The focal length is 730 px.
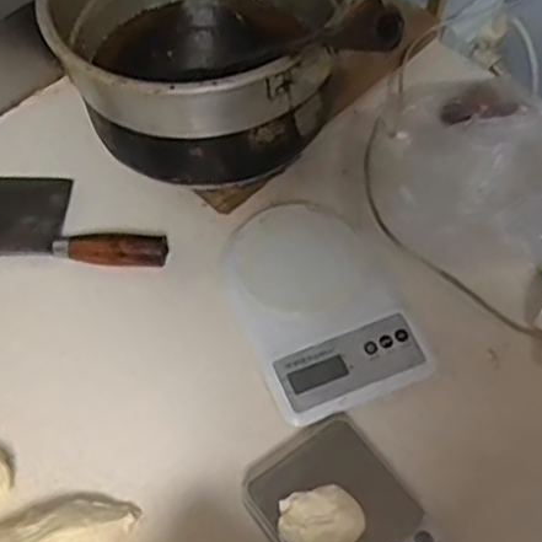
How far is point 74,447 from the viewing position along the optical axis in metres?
0.599

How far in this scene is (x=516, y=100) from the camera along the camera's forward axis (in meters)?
0.756

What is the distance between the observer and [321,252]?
67.8 cm

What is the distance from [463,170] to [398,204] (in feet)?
0.221

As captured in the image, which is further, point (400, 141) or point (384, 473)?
point (400, 141)

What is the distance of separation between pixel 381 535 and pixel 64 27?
1.784 feet

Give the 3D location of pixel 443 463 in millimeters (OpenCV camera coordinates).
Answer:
(143, 161, 613)

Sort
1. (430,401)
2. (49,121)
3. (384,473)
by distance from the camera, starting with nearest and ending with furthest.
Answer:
(384,473), (430,401), (49,121)

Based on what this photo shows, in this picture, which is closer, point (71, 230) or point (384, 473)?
point (384, 473)

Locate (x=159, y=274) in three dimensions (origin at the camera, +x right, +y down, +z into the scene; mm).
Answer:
(-107, 4, 690)

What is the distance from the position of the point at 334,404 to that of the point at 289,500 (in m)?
0.111

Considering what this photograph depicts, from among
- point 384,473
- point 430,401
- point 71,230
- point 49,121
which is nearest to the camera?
point 384,473

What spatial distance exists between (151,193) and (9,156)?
0.526 feet

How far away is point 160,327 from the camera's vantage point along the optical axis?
0.667m

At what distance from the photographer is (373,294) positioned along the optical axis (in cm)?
66.6

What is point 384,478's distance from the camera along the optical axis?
1.852 ft

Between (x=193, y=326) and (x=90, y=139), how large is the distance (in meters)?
0.243

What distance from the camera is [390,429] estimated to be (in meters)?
0.618

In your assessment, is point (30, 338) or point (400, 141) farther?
point (400, 141)

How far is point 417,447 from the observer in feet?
2.020

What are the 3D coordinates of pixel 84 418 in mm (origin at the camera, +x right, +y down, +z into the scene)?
(-162, 128, 617)

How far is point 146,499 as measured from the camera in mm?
574
